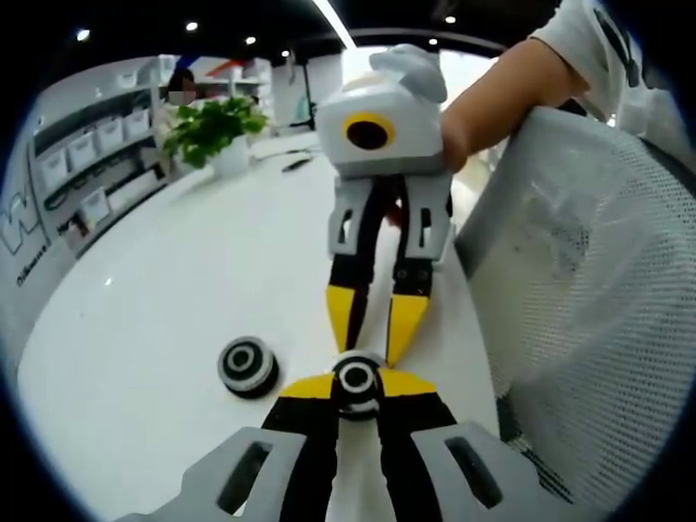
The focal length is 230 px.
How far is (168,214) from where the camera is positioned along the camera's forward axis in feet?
1.537

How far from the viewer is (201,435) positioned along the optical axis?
0.100 metres

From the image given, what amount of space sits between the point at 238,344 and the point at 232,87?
3.751 m

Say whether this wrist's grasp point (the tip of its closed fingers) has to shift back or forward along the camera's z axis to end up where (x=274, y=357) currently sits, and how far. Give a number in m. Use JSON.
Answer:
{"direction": "forward", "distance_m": 0.032}

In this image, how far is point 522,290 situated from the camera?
6.47 inches

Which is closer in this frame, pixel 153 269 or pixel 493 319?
pixel 493 319

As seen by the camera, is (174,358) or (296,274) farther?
(296,274)

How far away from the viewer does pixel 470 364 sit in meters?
0.136

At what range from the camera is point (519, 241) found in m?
0.180

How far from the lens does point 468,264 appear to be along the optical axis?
0.252m

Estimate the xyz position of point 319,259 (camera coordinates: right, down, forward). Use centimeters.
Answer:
(-3.6, -0.7, 24.4)

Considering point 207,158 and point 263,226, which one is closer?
point 263,226

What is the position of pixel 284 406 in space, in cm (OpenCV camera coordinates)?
(-2.7, 5.4, 7.5)

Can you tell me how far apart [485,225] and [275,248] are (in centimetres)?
24.6

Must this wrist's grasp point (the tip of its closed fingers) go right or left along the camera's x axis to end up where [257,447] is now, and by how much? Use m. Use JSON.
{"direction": "left", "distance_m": 0.033}

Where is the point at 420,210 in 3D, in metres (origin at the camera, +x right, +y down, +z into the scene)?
(0.041, -0.034, 0.134)

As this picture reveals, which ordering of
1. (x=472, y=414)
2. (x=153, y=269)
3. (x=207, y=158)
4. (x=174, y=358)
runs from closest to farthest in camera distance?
(x=472, y=414) < (x=174, y=358) < (x=153, y=269) < (x=207, y=158)

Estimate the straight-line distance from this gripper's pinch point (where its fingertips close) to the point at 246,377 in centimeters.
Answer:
7.2

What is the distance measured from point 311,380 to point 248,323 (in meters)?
0.110

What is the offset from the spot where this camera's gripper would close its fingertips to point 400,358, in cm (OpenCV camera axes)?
(2.9, 0.5, 3.3)

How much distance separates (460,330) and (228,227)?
351mm

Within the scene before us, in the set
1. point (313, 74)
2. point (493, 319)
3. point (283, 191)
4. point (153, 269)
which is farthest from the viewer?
point (313, 74)

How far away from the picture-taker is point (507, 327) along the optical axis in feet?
0.556

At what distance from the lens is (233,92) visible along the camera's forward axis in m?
2.313

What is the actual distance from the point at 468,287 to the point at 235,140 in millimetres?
768

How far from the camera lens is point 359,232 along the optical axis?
15.3 cm

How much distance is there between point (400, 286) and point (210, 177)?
2.995 ft
